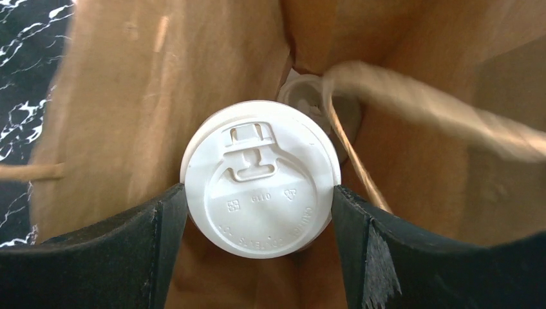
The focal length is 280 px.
The 3D distance between the surface at 133,215 and the surface at 149,267 comes to 0.019 metres.
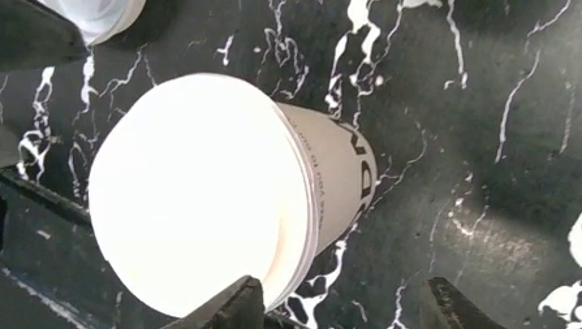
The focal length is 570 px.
The 3D distance between the surface at 212,249 and the surface at 25,39 comes to 0.101 metres.
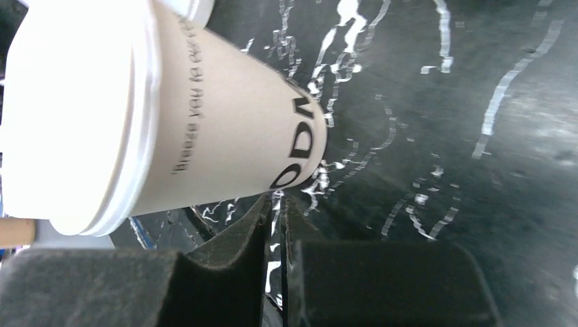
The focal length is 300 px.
The 3D distance between the surface at 32,98 and the surface at 58,246 comes to 0.564 metres.
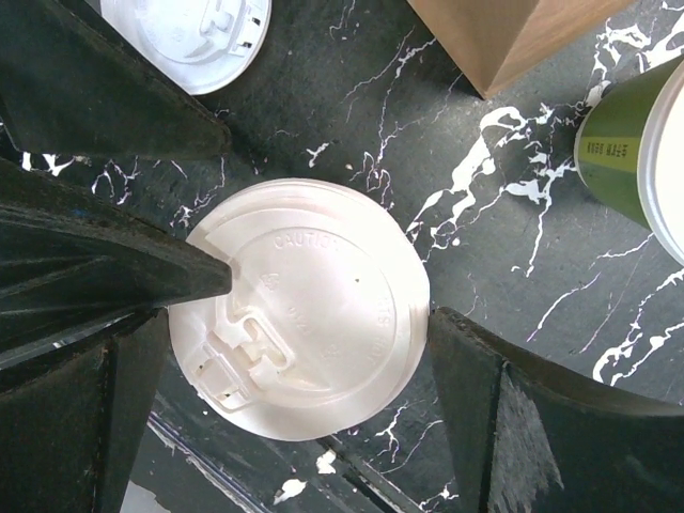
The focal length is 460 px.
The 3D distance between the surface at 671,344 and the surface at 323,67 comes to 0.243 metres.
